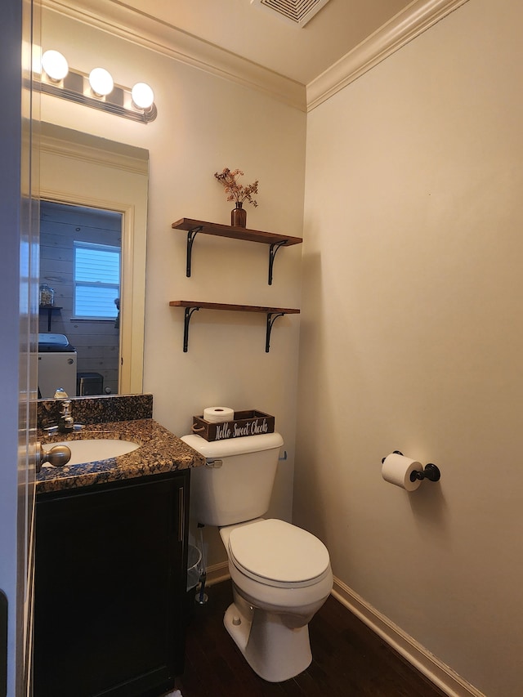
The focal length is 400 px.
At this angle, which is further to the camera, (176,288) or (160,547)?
(176,288)

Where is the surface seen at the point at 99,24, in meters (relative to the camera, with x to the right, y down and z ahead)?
(-0.64, -1.28, 1.57)

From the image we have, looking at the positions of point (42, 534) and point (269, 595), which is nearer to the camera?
point (42, 534)

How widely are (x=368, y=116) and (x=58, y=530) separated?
78.9 inches

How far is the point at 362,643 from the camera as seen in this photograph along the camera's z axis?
1674mm

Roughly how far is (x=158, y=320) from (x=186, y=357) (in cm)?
22

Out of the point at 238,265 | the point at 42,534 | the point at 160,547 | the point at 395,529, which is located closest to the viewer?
the point at 42,534

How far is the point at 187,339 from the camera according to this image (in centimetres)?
187

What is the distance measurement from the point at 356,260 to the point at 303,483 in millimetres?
1229

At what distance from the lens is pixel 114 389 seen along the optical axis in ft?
5.60

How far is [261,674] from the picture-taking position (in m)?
1.49

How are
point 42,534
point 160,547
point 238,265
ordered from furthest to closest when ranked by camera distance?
point 238,265 → point 160,547 → point 42,534

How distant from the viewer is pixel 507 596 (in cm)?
129

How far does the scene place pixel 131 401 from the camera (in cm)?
174

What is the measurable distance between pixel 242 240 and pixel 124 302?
2.20ft

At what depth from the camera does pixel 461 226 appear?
143 centimetres

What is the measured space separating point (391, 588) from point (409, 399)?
81 centimetres

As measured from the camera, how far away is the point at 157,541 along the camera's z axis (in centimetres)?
132

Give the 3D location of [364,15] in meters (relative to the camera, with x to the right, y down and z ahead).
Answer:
(0.41, -1.33, 1.59)

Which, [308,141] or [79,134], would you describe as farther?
[308,141]

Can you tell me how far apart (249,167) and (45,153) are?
93cm

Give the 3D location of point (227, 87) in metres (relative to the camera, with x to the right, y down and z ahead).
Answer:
(-0.16, -1.25, 1.91)

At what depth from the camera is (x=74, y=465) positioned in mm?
1205
